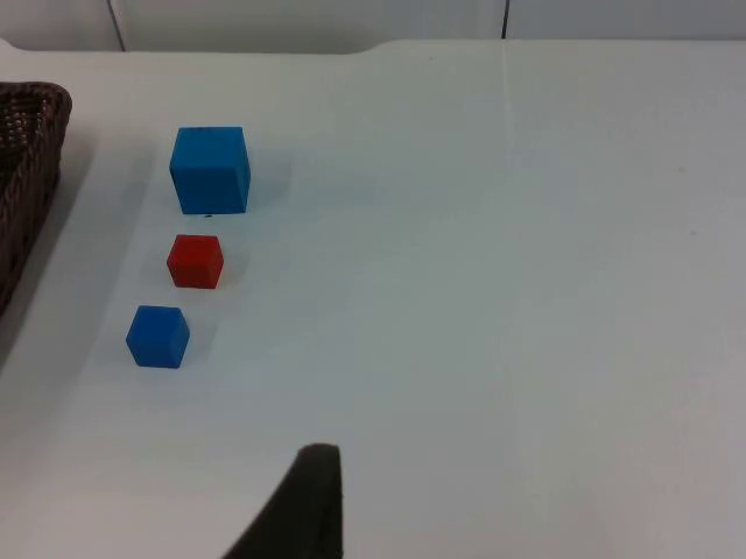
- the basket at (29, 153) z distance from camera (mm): 508
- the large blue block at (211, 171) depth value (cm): 53
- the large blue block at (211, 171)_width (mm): 63
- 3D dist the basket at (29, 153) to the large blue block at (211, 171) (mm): 125
